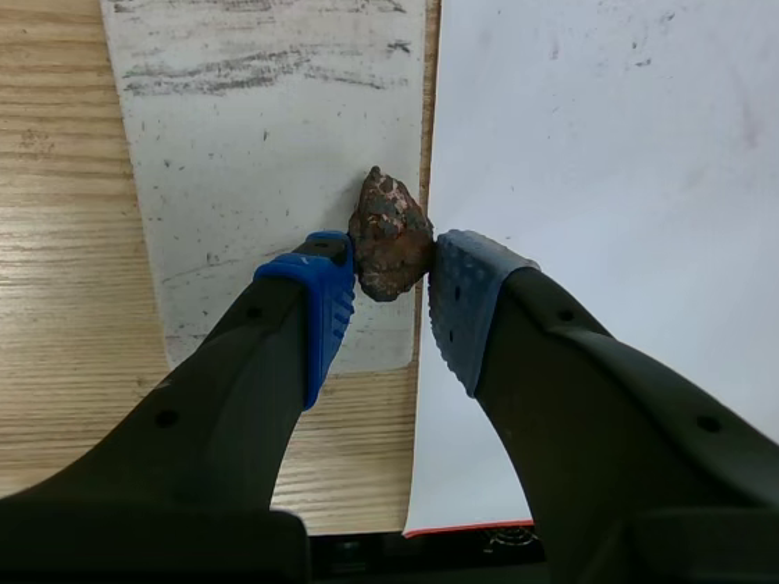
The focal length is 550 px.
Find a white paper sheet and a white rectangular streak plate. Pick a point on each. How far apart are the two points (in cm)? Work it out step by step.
White paper sheet: pixel (618, 127), depth ≈ 12.5 cm
White rectangular streak plate: pixel (267, 180), depth ≈ 11.4 cm
Gap in the image plane ≈ 8.0 cm
Depth gap = 12.5 - 11.4 = 1.1 cm
Total distance = √(gap in the image plane² + depth gap²) = √(8.0² + 1.1²) = 8.1 cm
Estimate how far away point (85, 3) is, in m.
0.107
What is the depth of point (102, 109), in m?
0.117
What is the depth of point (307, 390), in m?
0.122
